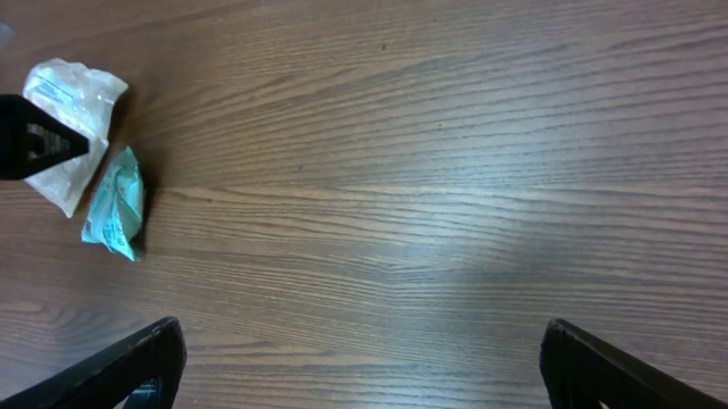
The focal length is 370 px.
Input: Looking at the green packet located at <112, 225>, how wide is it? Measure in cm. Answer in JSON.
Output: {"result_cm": 5.4}
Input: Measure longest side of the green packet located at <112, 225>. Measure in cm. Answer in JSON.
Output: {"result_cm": 10.4}
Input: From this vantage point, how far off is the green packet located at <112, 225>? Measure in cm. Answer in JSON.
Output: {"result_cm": 41.7}
